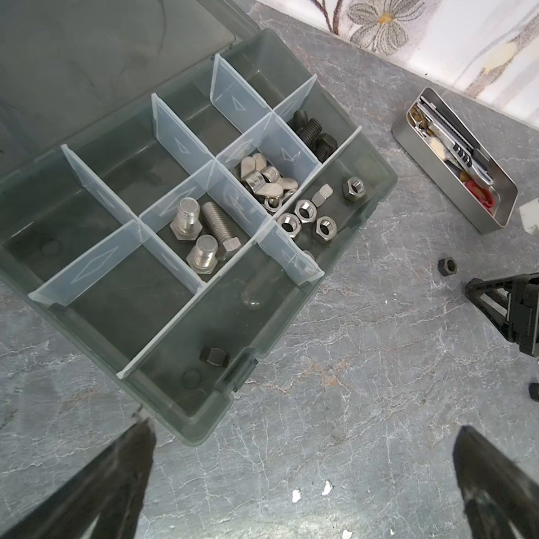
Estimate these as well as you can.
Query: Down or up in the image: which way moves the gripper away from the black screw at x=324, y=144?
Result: down
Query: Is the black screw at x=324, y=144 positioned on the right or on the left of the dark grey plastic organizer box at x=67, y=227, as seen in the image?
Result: right
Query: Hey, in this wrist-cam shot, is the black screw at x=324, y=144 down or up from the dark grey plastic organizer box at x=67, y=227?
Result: up
